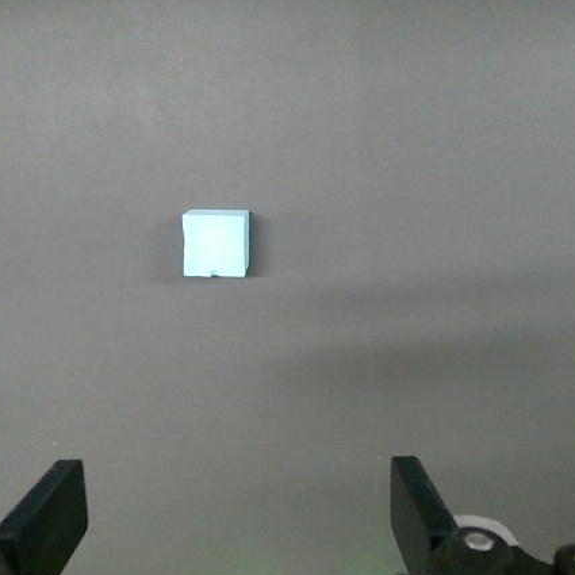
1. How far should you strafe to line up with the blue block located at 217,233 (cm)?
4.4 centimetres to the left.
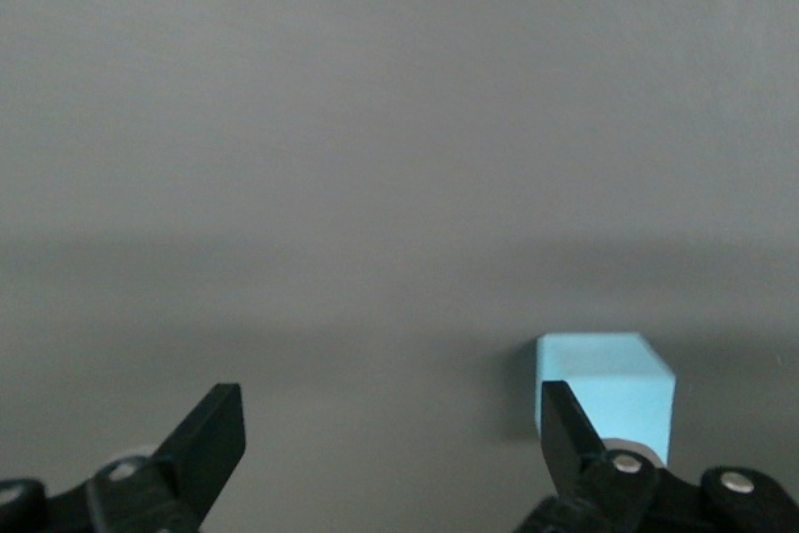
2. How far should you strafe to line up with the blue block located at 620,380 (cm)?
11.1 centimetres to the right.
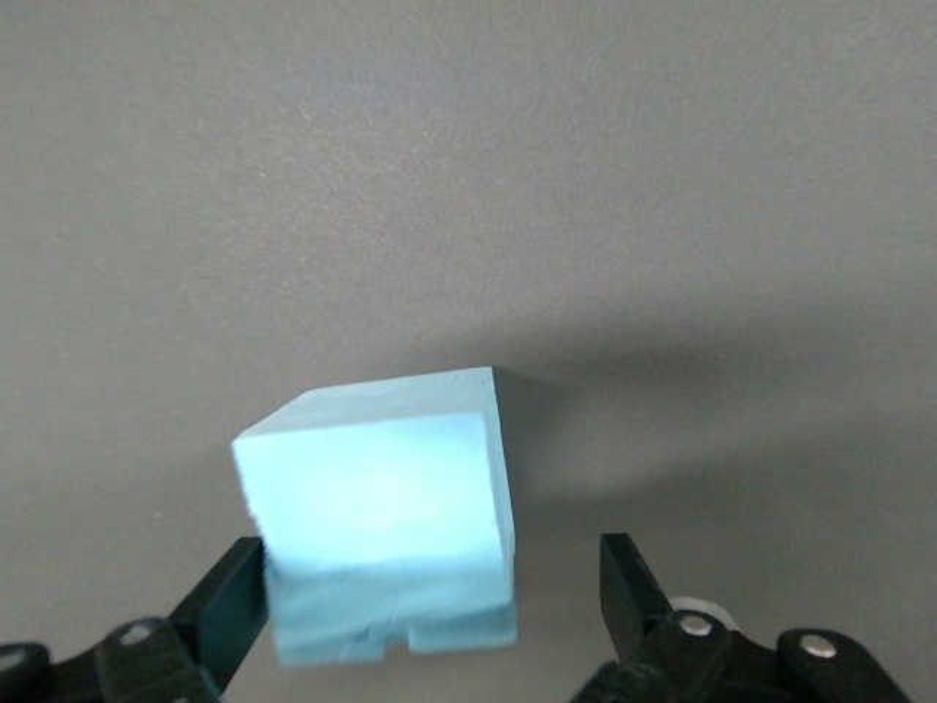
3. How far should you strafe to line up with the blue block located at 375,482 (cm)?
1.2 centimetres to the left.
